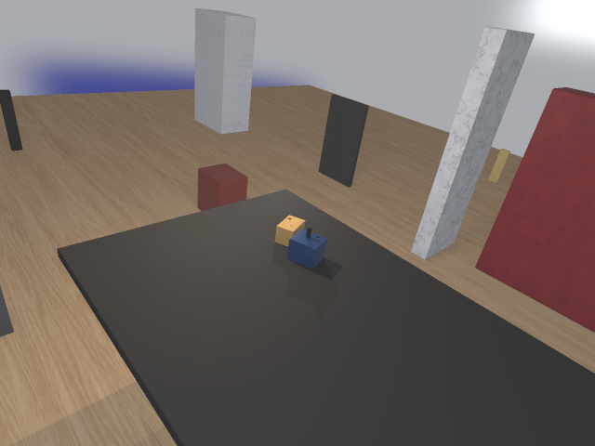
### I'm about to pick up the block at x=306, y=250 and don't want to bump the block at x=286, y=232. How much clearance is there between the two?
0.017 m

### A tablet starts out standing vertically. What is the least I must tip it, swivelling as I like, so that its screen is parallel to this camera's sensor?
29°

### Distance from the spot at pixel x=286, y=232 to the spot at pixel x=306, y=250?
0.106 m

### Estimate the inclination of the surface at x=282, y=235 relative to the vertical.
0°

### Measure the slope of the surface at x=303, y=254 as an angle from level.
90°

